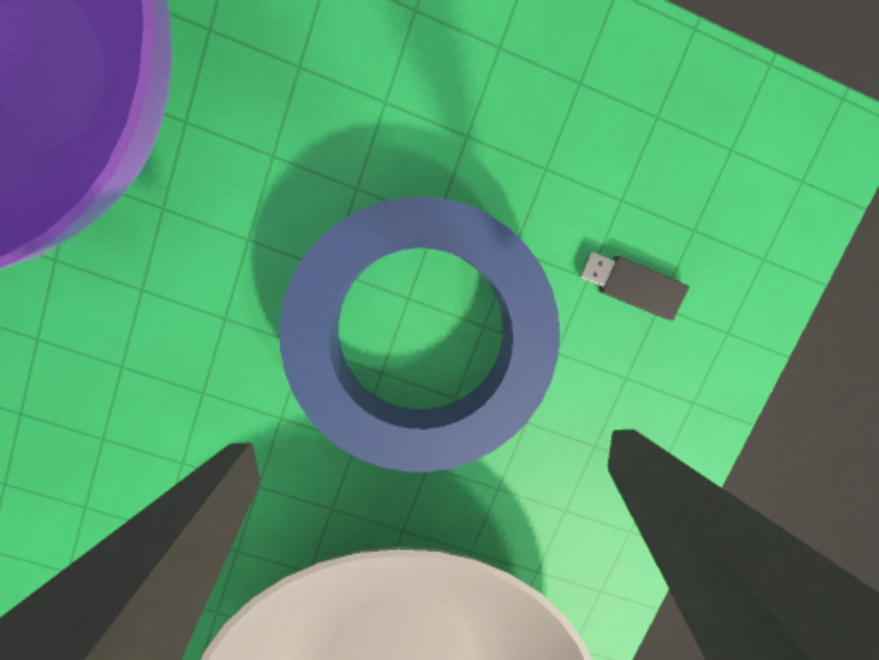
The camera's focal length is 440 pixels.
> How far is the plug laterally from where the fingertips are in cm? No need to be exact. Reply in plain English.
Should be 9 centimeters to the right.
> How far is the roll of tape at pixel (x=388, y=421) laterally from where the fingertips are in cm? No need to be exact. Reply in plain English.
Should be 2 centimeters to the left.
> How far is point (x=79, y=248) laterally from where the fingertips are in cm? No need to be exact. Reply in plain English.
Should be 15 centimeters to the left.
